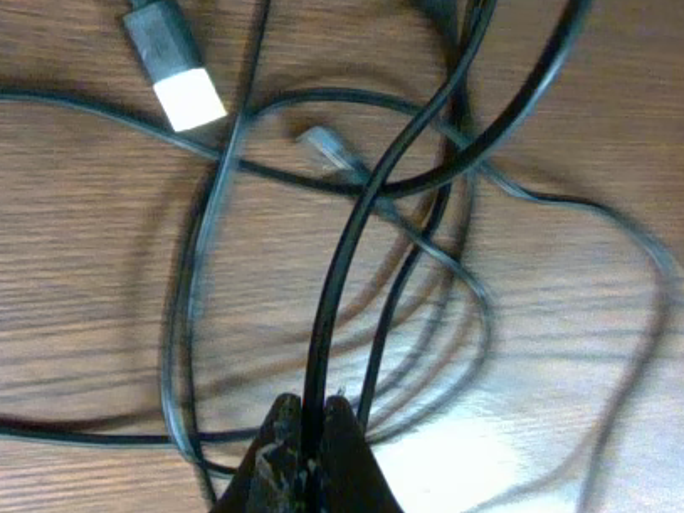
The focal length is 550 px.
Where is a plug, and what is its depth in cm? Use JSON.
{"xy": [157, 22], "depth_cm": 12.8}
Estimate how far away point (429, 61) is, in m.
0.154
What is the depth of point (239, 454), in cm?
16.5
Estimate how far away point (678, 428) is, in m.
0.217
